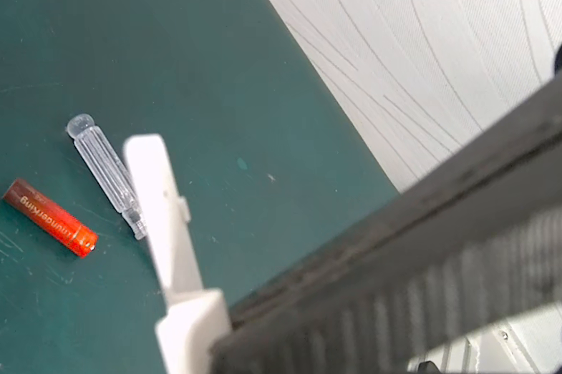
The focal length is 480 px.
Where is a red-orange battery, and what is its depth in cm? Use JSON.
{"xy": [23, 197], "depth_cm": 23.4}
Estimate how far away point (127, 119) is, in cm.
31.0
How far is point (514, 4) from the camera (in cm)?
44.6
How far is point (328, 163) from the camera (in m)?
0.457
